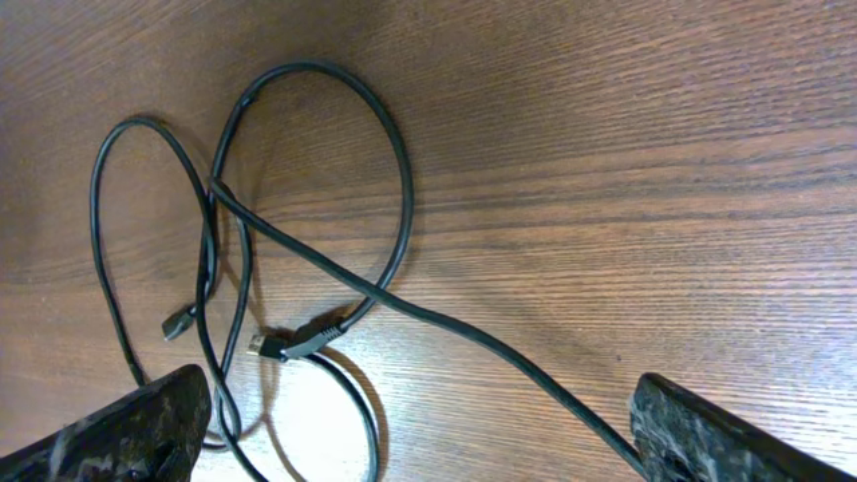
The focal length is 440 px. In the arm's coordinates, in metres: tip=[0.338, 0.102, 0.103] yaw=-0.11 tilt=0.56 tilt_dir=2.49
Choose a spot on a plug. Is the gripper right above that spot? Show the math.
Plug: at (305, 339)
Spot straight below the gripper: (546, 284)
Offset right in the picture ≈ -0.138 m
Offset up in the picture ≈ -0.050 m
Picture right, in the arm's axes = (cos(yaw), sin(yaw)) = (cos(-0.11), sin(-0.11)) = (0.994, -0.110)
Picture up, in the arm's axes = (-sin(yaw), cos(yaw)) = (0.110, 0.994)
Move = offset right × picture right + offset up × picture up = -0.138 × (0.994, -0.110) + (-0.050) × (0.110, 0.994) = (-0.143, -0.035) m
New position = tip + move = (0.338, 0.102) + (-0.143, -0.035) = (0.195, 0.067) m
Distance to move = √((-0.143)² + (-0.035)²) = 0.147 m
Lined up (within 0.02 m)? 0.147 ≥ 0.02, so no
